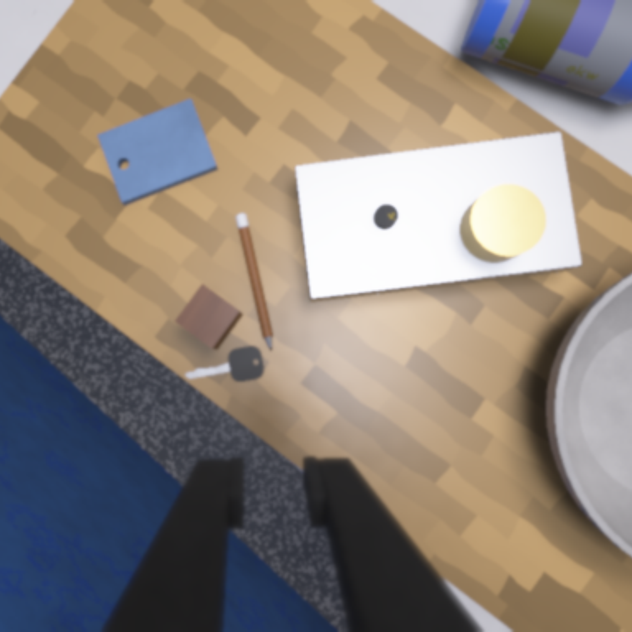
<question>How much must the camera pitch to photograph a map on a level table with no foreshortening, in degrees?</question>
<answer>5</answer>
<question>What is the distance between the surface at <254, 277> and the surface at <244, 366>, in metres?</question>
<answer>0.067</answer>
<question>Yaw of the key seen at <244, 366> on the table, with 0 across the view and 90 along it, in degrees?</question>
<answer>11</answer>
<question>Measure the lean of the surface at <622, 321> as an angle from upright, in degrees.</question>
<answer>52</answer>
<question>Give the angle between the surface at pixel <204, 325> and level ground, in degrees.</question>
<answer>0</answer>
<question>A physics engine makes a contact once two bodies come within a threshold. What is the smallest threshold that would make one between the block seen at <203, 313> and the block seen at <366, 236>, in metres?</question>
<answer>0.051</answer>
